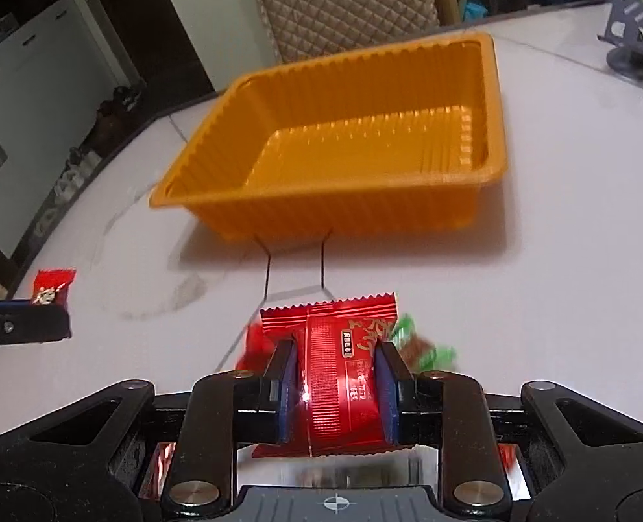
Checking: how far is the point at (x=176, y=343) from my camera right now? Somewhere near 0.362 m.
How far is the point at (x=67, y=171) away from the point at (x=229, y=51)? Roughly 1.437 m.
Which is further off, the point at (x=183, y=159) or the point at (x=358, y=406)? The more distant is the point at (x=183, y=159).
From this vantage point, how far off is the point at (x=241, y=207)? 0.370 m from the camera.
